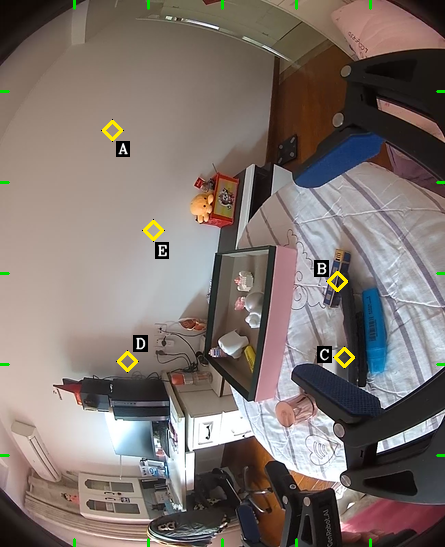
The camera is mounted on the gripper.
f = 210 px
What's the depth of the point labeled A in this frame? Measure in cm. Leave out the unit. 109.2
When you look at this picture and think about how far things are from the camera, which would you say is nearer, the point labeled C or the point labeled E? point labeled C
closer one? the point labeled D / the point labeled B point labeled B
